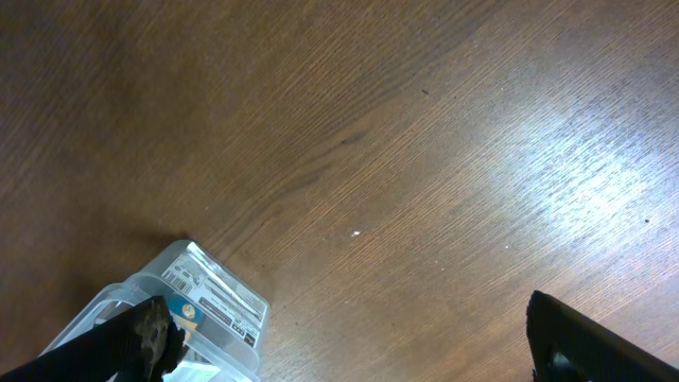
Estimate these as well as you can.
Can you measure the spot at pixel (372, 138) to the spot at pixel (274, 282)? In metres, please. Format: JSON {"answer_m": 0.163}
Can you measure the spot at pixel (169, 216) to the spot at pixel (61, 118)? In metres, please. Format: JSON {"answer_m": 0.117}
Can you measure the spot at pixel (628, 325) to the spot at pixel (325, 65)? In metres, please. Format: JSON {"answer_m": 0.372}
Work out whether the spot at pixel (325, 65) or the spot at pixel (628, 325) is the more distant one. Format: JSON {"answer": "spot at pixel (628, 325)"}
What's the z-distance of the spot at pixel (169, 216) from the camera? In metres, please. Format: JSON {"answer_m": 0.306}
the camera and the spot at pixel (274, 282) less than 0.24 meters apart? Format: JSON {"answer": false}
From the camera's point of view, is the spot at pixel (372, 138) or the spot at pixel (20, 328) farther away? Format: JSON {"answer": "spot at pixel (20, 328)"}
